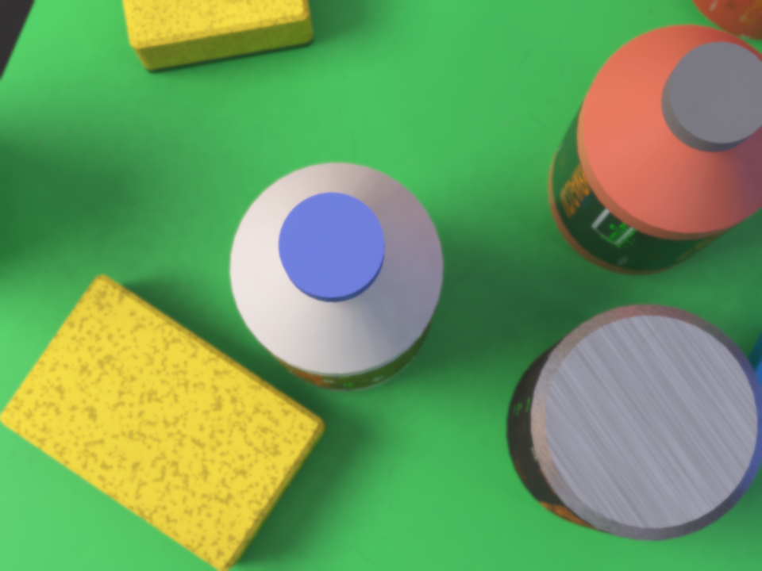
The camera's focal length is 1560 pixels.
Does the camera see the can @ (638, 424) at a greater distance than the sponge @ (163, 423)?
no
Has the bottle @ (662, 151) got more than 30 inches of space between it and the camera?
no
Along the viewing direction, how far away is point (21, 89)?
around 24.1 inches
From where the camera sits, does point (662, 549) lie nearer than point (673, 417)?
no
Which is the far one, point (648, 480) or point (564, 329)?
point (564, 329)
